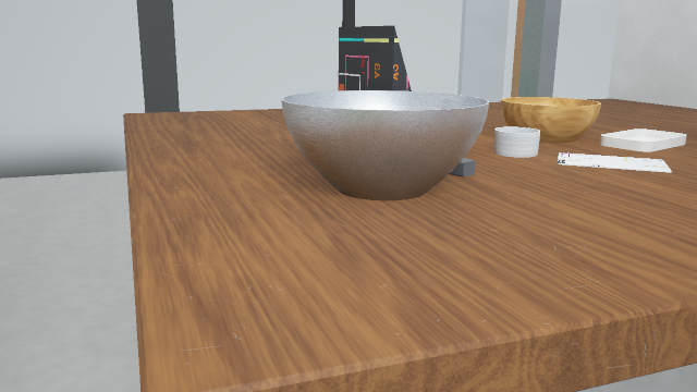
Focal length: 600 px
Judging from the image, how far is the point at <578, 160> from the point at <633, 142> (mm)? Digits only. 93
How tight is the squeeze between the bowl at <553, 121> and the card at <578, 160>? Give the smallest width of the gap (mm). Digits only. 50
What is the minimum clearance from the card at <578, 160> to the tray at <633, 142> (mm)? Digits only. 41
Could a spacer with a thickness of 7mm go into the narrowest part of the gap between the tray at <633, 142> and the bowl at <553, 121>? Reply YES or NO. YES.
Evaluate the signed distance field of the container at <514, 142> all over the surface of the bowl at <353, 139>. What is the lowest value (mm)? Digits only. 110
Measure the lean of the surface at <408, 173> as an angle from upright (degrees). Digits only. 38
